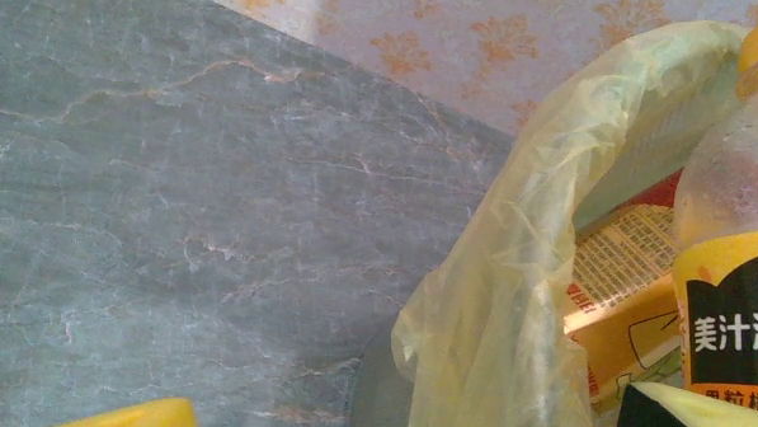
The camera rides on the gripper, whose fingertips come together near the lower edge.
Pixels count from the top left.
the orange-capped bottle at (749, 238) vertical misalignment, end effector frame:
Up by 0.6 inches.
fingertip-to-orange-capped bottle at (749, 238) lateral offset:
Right by 3.4 inches.
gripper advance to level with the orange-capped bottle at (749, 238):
1.6 inches.
